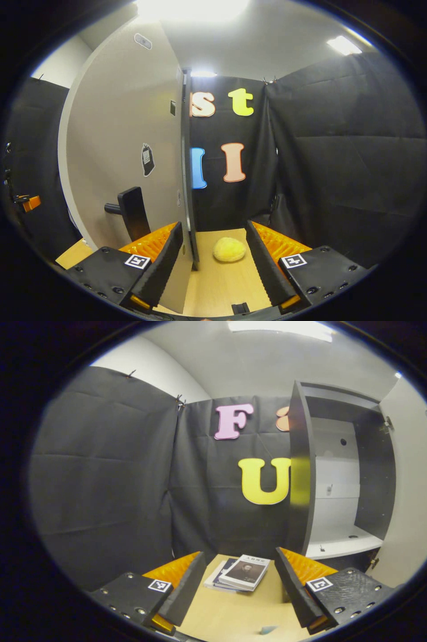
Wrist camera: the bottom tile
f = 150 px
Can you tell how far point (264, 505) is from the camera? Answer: 89.1 centimeters.
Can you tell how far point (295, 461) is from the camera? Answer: 52.9 centimeters.
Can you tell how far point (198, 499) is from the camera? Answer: 103.9 centimeters.
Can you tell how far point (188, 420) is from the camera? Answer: 117.6 centimeters.
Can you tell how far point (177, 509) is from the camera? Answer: 108.0 centimeters.
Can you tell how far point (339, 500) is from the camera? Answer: 48.7 centimeters.
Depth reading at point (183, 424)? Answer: That's 115.5 centimeters.
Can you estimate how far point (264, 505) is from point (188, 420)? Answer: About 104.1 centimeters, straight-line.
